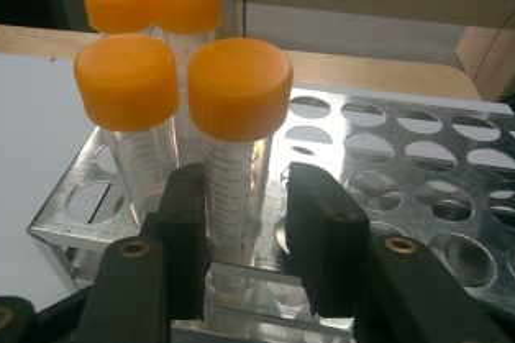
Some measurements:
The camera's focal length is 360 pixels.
The physical width of the orange cap near column 125, row 63 comes out to 1.9 centimeters.
Relative to the camera, the orange cap near column 125, row 63 sits at a depth of 7.1 centimeters.
